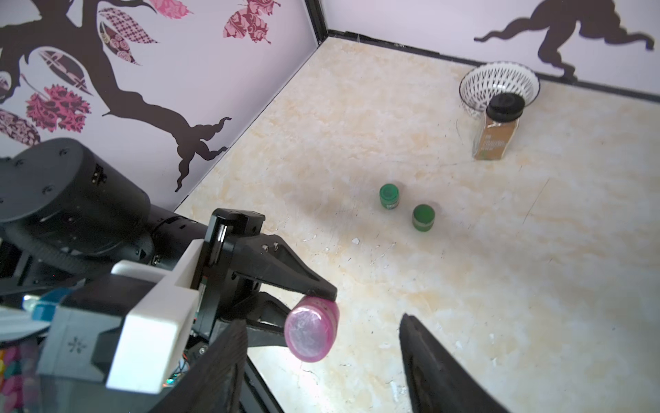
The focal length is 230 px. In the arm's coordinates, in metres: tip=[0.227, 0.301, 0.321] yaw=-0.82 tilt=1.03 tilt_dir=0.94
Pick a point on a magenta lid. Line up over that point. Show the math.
Magenta lid: pixel (312, 319)
Where the gripper would land: (384, 343)
Gap right in the picture ≈ -0.023 m
Gap up in the picture ≈ 0.009 m
Picture right, in the arm's axes = (cos(yaw), sin(yaw)) = (cos(-0.82), sin(-0.82)) = (0.682, -0.731)
Picture up, in the arm's axes = (-sin(yaw), cos(yaw)) = (0.731, 0.682)
Move = gap right * picture right + gap up * picture up = -0.023 * (0.682, -0.731) + 0.009 * (0.731, 0.682) = (-0.009, 0.023) m
Target = tip + move = (0.227, 0.301) + (-0.009, 0.023) = (0.218, 0.324) m
Length of the move = sqrt((-0.009)^2 + 0.023^2) = 0.025 m
Already lined up (within 0.02 m)? 0.025 >= 0.02, so no
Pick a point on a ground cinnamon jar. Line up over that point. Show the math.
Ground cinnamon jar: pixel (505, 108)
Where the gripper would land: (384, 343)
Gap right in the picture ≈ 0.211 m
Gap up in the picture ≈ 0.268 m
Picture right, in the arm's axes = (cos(yaw), sin(yaw)) = (cos(-0.82), sin(-0.82)) = (0.682, -0.731)
Picture up, in the arm's axes = (-sin(yaw), cos(yaw)) = (0.731, 0.682)
Move = gap right * picture right + gap up * picture up = 0.211 * (0.682, -0.731) + 0.268 * (0.731, 0.682) = (0.340, 0.029) m
Target = tip + move = (0.227, 0.301) + (0.340, 0.029) = (0.567, 0.330) m
Length of the move = sqrt(0.340^2 + 0.029^2) = 0.341 m
Already lined up (within 0.02 m)? 0.341 >= 0.02, so no
